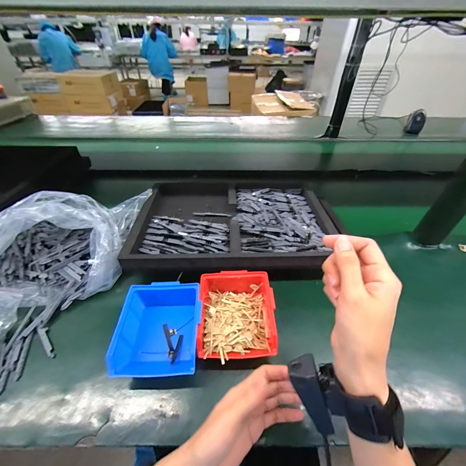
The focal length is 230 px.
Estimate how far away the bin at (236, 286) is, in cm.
39.4
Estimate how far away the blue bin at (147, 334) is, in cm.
37.9
